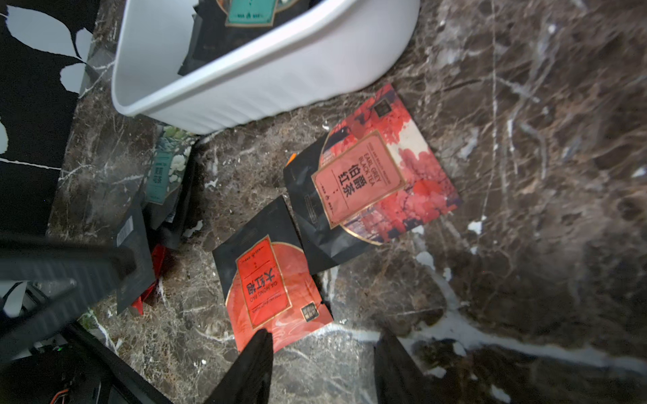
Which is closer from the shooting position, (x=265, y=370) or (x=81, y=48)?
(x=265, y=370)

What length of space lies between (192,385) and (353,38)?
25.0 cm

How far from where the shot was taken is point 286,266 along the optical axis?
15.3 centimetres

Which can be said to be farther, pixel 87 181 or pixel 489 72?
pixel 87 181

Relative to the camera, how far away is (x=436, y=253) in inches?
4.49

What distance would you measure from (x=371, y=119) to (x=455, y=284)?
0.319 ft

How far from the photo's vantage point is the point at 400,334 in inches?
4.58

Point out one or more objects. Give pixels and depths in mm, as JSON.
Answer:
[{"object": "green tea bag", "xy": [168, 164], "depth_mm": 219}, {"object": "orange tea bag", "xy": [276, 287], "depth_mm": 153}]

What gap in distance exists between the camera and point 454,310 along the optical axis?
0.107m

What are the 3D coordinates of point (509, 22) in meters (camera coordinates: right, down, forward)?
(0.095, -0.087, 0.114)

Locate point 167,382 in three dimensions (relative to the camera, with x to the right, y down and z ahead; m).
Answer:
(-0.133, 0.143, 0.198)

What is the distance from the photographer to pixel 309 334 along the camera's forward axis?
0.141 meters

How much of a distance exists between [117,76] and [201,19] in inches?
3.56

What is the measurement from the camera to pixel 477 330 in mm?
102

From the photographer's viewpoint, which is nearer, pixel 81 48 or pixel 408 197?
pixel 408 197

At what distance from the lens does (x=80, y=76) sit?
0.493 metres

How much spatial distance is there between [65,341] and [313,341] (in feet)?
1.183

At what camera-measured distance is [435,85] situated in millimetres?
127
